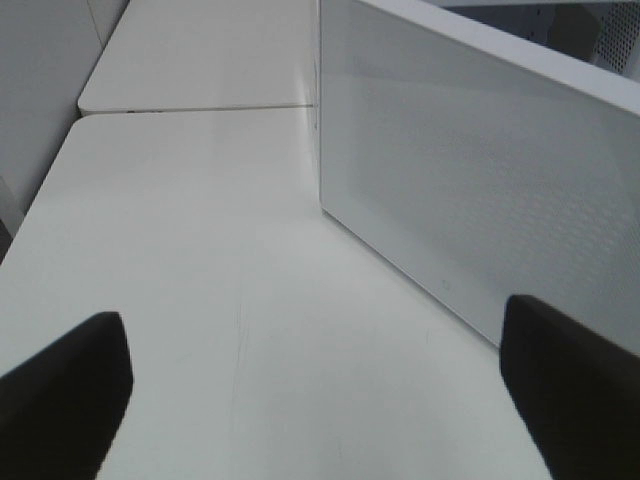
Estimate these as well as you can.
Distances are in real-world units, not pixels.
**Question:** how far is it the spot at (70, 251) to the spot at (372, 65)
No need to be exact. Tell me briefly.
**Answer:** Around 37 centimeters.

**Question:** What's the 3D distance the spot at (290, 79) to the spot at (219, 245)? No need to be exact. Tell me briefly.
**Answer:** 34 centimeters

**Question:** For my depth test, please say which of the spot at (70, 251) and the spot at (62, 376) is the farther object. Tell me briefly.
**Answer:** The spot at (70, 251) sits farther back.

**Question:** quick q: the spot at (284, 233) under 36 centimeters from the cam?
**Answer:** No.

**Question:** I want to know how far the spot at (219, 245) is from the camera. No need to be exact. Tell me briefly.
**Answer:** Close to 53 centimeters.

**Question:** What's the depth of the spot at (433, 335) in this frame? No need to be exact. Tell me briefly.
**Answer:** Maybe 46 centimeters.

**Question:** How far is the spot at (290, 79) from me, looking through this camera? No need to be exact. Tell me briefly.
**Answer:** 76 centimeters, roughly.

